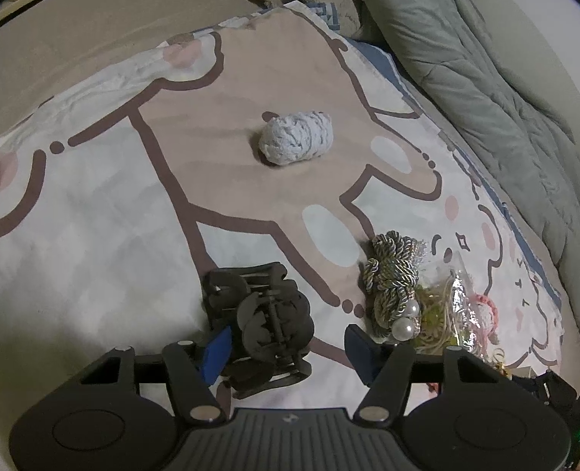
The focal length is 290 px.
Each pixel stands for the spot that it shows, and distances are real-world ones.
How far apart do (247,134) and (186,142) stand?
5.9 centimetres

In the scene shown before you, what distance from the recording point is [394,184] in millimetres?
319

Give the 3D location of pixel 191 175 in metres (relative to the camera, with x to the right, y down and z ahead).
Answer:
(-0.076, -0.048, 0.211)

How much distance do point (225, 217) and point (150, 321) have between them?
93 millimetres

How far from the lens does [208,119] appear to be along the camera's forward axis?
0.238m

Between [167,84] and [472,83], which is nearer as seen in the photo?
[167,84]

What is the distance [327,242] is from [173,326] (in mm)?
143

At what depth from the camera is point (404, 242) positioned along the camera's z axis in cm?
24.1

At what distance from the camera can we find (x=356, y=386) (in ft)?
0.669

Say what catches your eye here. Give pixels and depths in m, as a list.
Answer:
- grey quilt (492, 95): 0.484 m
- cartoon-print blanket (98, 220): 0.164 m

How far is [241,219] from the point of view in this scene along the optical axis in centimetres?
21.8

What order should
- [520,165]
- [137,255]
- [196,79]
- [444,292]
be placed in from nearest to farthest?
[137,255], [444,292], [196,79], [520,165]

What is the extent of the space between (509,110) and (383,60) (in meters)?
0.430

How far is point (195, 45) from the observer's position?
229 mm

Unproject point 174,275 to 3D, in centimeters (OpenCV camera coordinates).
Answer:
(-7.8, 2.6, 17.9)

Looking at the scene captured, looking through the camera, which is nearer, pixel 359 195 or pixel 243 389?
pixel 243 389

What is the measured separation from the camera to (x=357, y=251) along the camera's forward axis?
25.6cm

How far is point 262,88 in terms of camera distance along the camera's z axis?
11.09 inches
